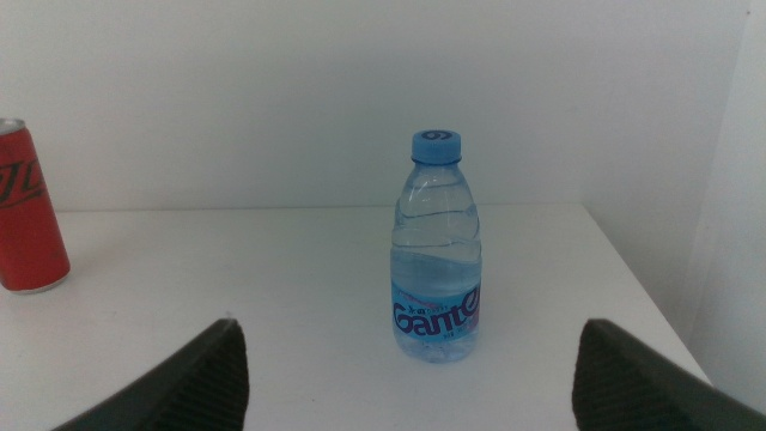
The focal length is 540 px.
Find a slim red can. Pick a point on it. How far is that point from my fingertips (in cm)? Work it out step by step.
Where the fingertips would meet: pixel (408, 364), depth ≈ 11.9 cm
Slim red can: pixel (26, 206), depth ≈ 46.6 cm
Forward = object depth - fingertip depth = 46.6 - 11.9 = 34.7 cm
Right of the fingertips ≈ -30.6 cm
Down from the fingertips ≈ -4.2 cm
Straight-line distance = √(forward² + right² + down²) = √(34.7² + (-30.6)² + (-4.2)²) = 46.5 cm
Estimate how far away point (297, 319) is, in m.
0.448
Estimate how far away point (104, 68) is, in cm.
59.8
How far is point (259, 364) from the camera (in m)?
0.396
